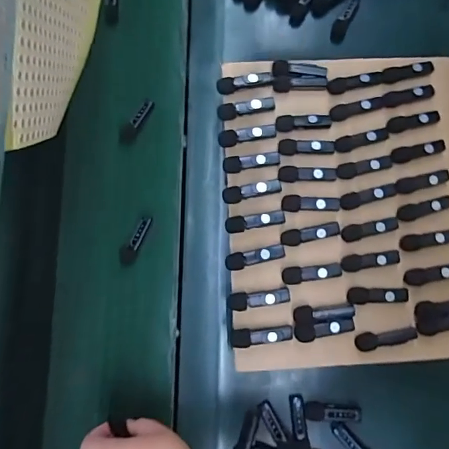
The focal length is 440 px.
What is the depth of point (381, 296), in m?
0.473
